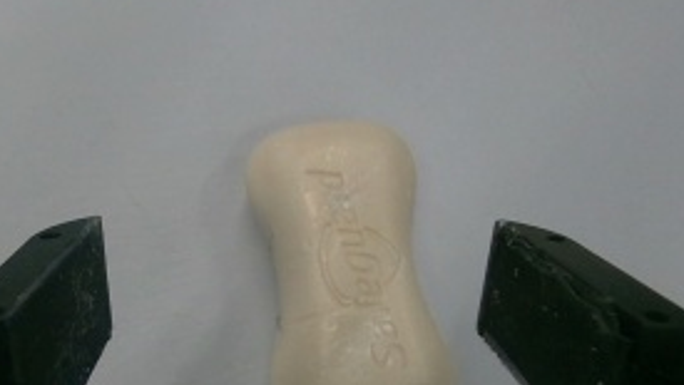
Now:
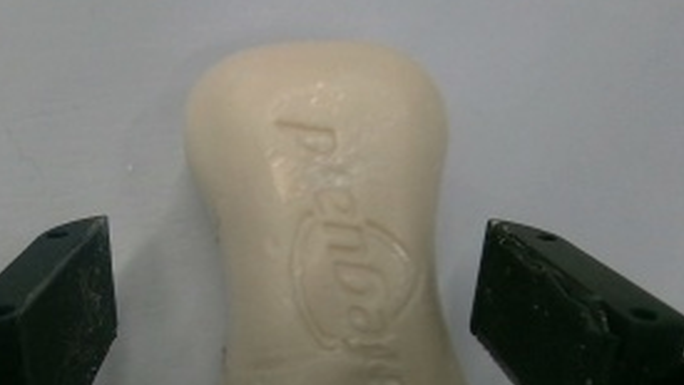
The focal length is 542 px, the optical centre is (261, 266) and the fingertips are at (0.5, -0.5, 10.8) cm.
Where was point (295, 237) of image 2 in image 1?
[321, 239]
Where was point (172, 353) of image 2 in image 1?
[241, 331]
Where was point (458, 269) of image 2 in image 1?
[444, 267]
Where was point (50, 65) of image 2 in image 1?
[150, 143]
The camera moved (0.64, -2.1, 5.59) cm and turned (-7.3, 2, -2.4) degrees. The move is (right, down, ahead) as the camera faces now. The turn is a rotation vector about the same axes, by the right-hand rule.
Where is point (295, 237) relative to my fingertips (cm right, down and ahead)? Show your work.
Match in image 1: (321, 239)
Lens distortion: small
Without the rotation = (321, 239) rotated by (7.3, -2, 2.4) degrees = (305, 171)
Parallax in y = 171 - 237 = -66 px
Pixels from centre = 171 - 266 = -95 px
Depth = (focal length * move down - pixels from centre * move ahead) / parallax = (542 * (-2.1) - (-95) * 5.59) / (-66) = (-1138.2 - (-531.05)) / (-66) = -607.15 / (-66) = 9.2 cm
Right of the camera = (x - centre x) * depth / focal length = (295 - 261) * 9.2 / 542 = 0.6 cm
Down from the camera = (y - centre y) * depth / focal length = (237 - 266) * 9.2 / 542 = -0.5 cm
From the fingertips = (right, down, depth) - fingertips = (0.6, -0.5, 9.2) - (0.5, -0.5, 10.8) = (0.1, 0.0, -1.6) cm
If I closed now, would that point be between the fingertips? yes
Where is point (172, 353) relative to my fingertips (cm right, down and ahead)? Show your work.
Match in image 1: (241, 331)
Lens distortion: small
Without the rotation = (241, 331) rotated by (7.3, -2, 2.4) degrees = (221, 260)
Parallax in y = 260 - 353 = -93 px
Pixels from centre = 260 - 266 = -6 px
Depth = (focal length * move down - pixels from centre * move ahead) / parallax = (542 * (-2.1) - (-6) * 5.59) / (-93) = (-1138.2 - (-33.54)) / (-93) = -1104.66 / (-93) = 11.9 cm
Right of the camera = (x - centre x) * depth / focal length = (172 - 261) * 11.9 / 542 = -2.0 cm
Down from the camera = (y - centre y) * depth / focal length = (353 - 266) * 11.9 / 542 = 1.9 cm
From the fingertips = (right, down, depth) - fingertips = (-2.0, 1.9, 11.9) - (0.5, -0.5, 10.8) = (-2.5, 2.4, 1.1) cm
If I closed now, would that point be between the fingertips? no
